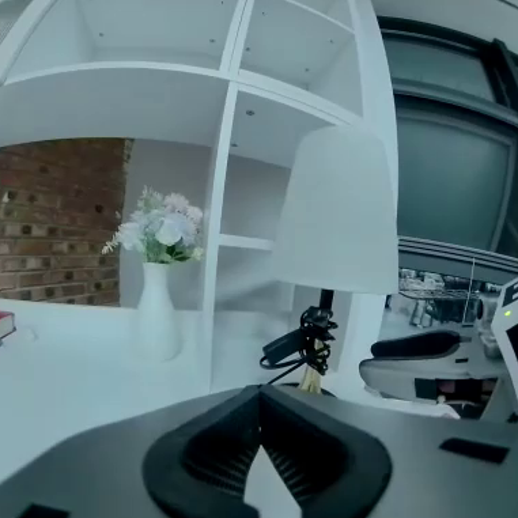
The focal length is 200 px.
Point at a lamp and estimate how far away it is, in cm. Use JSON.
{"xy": [333, 215], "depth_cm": 17.3}
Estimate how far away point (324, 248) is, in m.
0.174
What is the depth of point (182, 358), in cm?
40.4
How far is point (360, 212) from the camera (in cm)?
16.7
